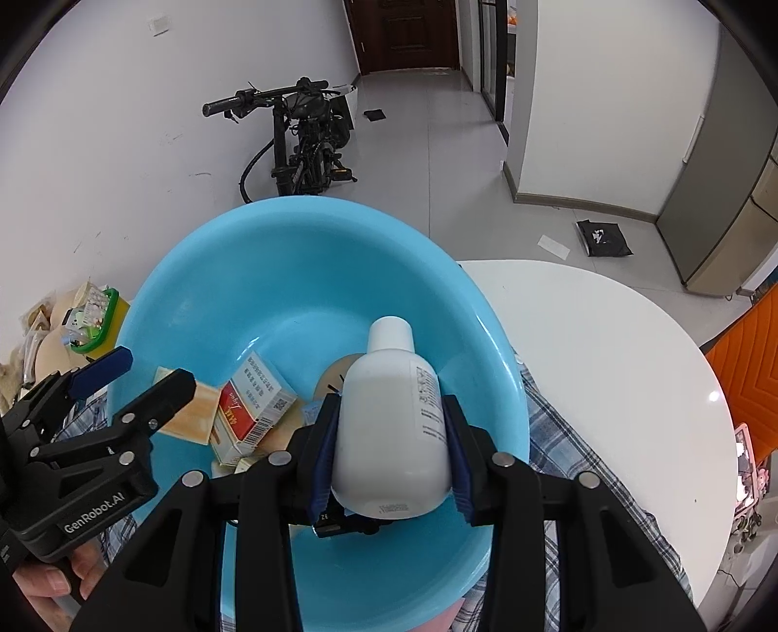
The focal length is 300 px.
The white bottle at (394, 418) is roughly 36 mm across.
